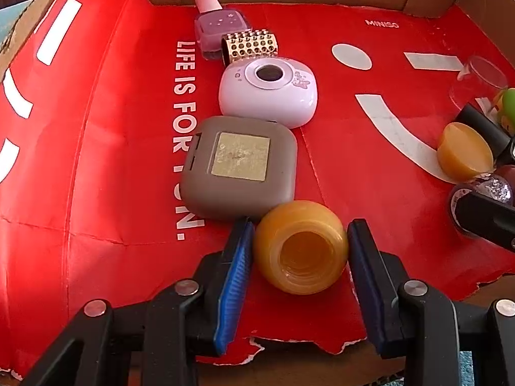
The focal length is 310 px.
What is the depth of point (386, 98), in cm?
20.1
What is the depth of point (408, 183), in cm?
16.2
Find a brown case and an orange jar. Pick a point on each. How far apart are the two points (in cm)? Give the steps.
Brown case: pixel (241, 162), depth: about 12.8 cm
Orange jar: pixel (300, 240), depth: about 10.9 cm
Gap in the image plane: about 3.7 cm
Depth gap = 12.8 - 10.9 = 1.9 cm
Total distance = sqrt(gap in the image plane^2 + depth gap^2) = sqrt(3.7^2 + 1.9^2) = 4.2 cm
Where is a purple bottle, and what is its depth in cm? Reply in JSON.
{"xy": [215, 20], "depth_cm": 19.0}
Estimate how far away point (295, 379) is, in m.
0.073
